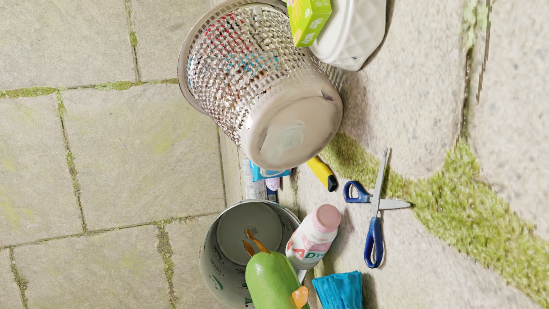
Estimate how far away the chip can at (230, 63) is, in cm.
87.1
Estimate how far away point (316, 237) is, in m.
0.628
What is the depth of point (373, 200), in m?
0.483
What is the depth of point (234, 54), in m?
1.016
